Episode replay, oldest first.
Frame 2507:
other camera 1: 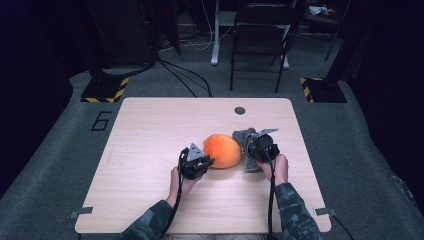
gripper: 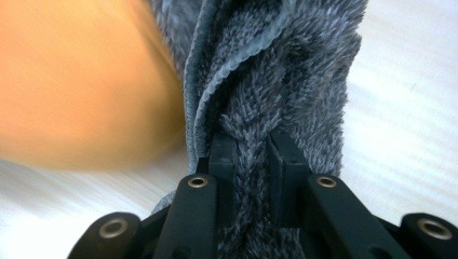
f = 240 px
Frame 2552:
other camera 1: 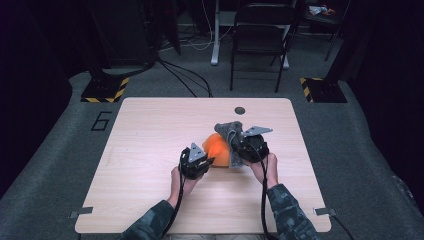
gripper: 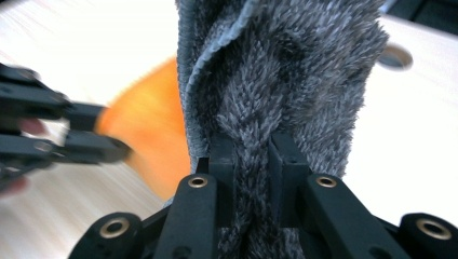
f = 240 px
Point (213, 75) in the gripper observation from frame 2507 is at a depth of 8 cm.
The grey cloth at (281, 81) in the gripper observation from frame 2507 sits 9 cm from the camera.
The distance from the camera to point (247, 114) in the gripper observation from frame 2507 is 9 cm.
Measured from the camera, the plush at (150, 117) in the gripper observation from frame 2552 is 14 cm away.
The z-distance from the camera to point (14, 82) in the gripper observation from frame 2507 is 8 cm.
